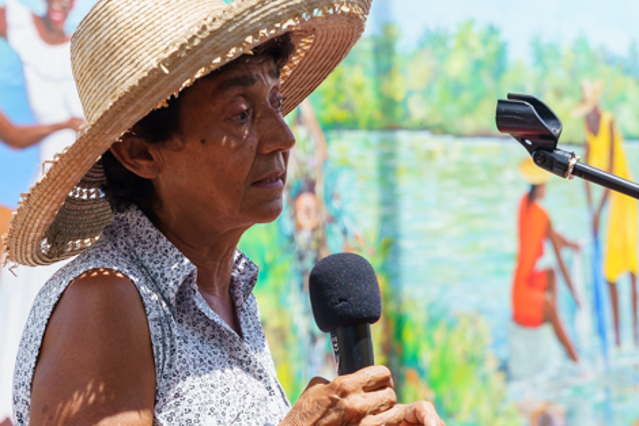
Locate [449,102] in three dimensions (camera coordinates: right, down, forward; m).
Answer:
(0.88, -0.75, 8.14)

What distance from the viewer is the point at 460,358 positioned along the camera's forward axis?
26.3 ft

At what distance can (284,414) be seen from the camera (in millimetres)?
1851

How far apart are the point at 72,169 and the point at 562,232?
7.30 m

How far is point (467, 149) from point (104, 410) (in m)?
6.80

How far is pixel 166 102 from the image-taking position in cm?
180

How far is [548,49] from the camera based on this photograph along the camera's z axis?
8866 millimetres

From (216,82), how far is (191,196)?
0.17 metres

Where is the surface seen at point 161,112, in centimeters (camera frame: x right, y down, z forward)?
(-23, -15, 182)

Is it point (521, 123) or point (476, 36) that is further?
point (476, 36)

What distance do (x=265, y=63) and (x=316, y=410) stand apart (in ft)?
1.95

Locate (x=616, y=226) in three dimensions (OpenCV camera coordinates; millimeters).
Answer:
(2308, 100, 9125)

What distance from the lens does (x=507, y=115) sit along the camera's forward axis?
180 centimetres

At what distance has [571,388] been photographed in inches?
342

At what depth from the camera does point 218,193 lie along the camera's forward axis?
1797mm

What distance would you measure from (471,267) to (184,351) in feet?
21.6

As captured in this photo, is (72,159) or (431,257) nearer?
(72,159)

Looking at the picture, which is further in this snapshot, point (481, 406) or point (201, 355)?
point (481, 406)

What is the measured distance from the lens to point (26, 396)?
5.65 feet

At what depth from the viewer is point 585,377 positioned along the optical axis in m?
8.77

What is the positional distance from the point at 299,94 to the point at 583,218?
692 cm
